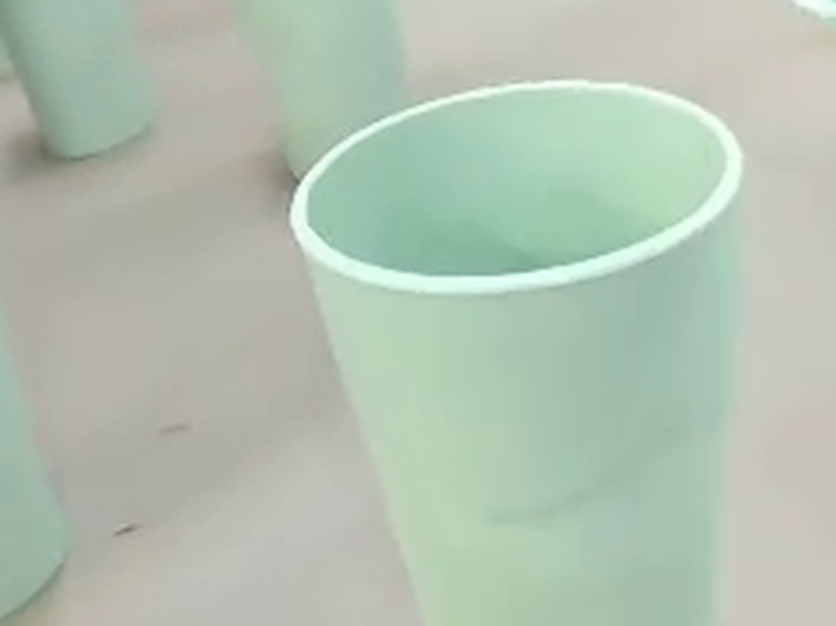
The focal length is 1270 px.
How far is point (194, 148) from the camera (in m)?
0.701
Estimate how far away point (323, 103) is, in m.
0.596
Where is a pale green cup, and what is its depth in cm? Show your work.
Location: (568, 596)
Edges: (381, 496), (728, 387)
Span in the image = √((728 − 381)² + (496 − 387)²) = 364 px
Actual span ≈ 7.3 cm
Distance = focal length × actual span / span in the image = 1270 × 7.3 / 364 = 25.5 cm
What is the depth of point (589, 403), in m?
0.218
